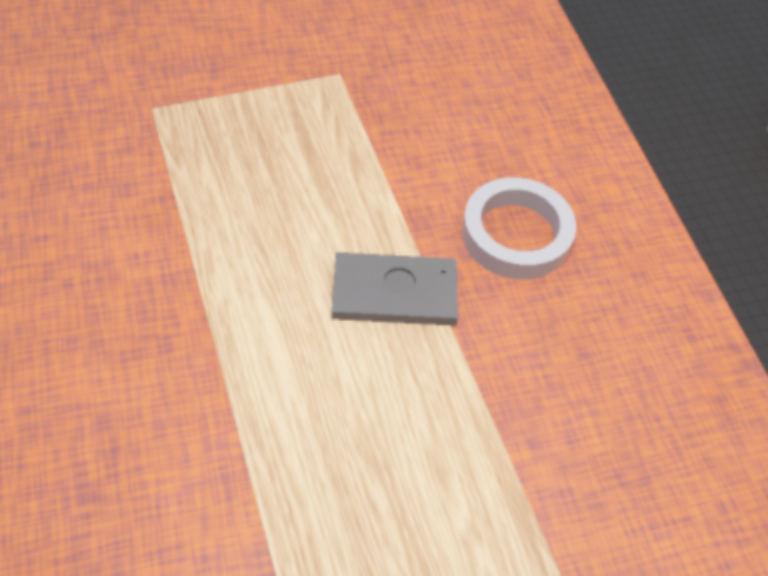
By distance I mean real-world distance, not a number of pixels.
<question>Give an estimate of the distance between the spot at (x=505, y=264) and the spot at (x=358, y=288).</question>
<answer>around 138 mm</answer>
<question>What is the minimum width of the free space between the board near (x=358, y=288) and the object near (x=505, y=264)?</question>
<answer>around 22 mm</answer>
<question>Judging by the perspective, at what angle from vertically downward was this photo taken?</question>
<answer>around 35°</answer>
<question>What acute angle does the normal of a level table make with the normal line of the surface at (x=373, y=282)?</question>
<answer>around 0°</answer>
